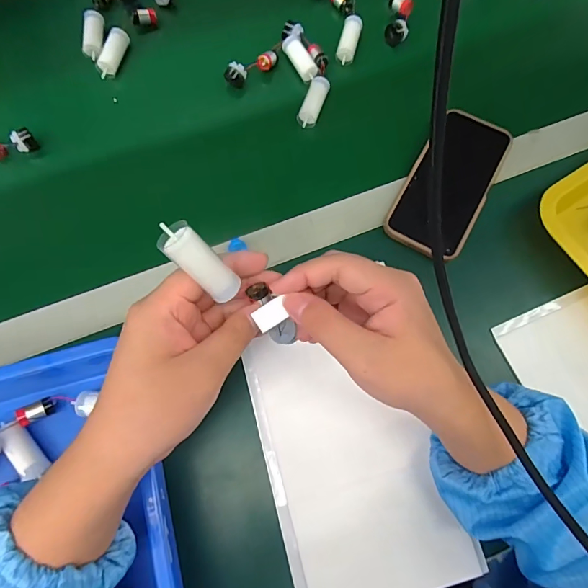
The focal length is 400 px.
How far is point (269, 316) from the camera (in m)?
0.263
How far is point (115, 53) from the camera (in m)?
0.442
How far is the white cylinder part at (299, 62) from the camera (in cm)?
45.2
